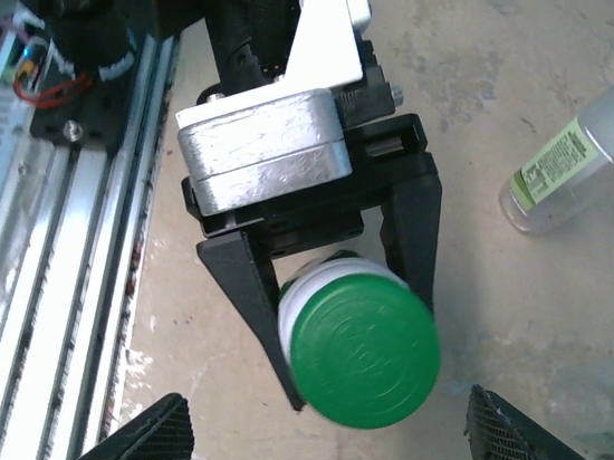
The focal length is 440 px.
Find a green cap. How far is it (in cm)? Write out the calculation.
Position in the image: (364, 351)
Edges: (365, 275), (365, 428)
Size in pixels = 428 − 275 = 153 px
Actual size ≈ 4.0 cm
Distance from the camera = focal length × actual size / size in pixels = 440 × 4.0 / 153 = 11.5 cm
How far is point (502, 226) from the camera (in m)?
0.42
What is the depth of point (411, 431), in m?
0.33
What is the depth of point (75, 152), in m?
0.37
